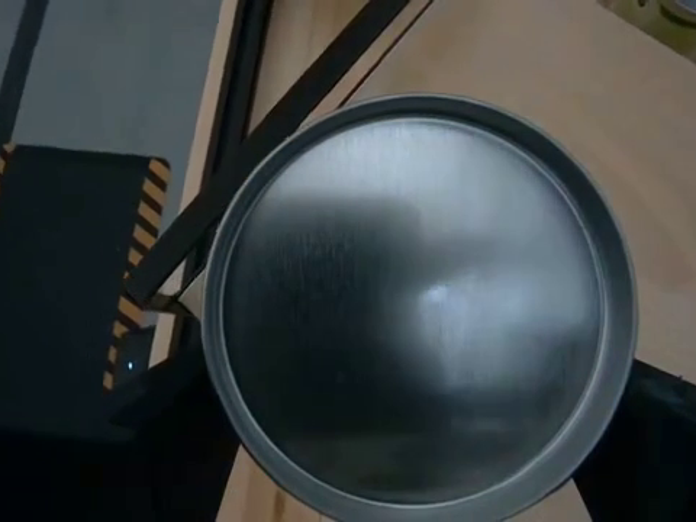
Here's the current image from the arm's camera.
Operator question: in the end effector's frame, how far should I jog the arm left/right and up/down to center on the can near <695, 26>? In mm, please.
Right by 162mm, then up by 90mm
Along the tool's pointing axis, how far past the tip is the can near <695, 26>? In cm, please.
17.3cm
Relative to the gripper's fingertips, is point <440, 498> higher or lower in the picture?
Lower
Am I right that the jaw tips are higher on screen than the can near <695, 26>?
No
